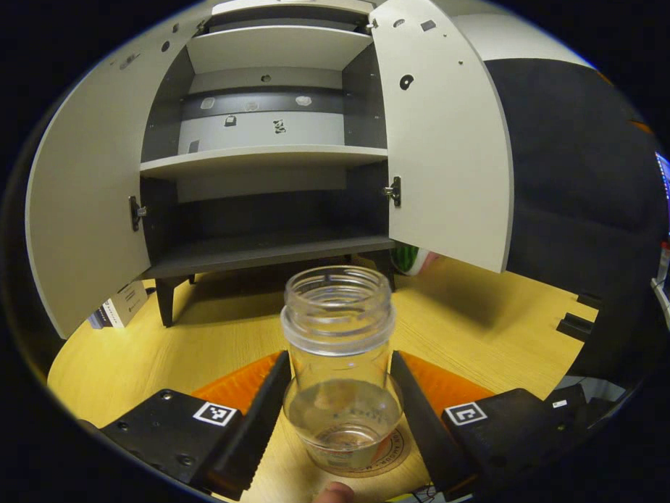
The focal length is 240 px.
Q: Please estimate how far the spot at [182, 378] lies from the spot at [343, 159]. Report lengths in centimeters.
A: 52.0 centimeters
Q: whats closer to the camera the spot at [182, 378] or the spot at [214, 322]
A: the spot at [182, 378]
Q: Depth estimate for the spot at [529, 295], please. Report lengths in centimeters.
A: 39.7 centimeters
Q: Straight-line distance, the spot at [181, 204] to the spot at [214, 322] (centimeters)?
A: 36.7 centimeters
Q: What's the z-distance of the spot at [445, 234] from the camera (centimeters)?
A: 30.2 centimeters
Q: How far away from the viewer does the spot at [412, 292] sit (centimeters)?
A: 48.6 centimeters
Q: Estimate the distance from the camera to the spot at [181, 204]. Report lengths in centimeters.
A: 50.4 centimeters
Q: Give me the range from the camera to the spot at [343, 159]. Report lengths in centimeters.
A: 44.7 centimeters
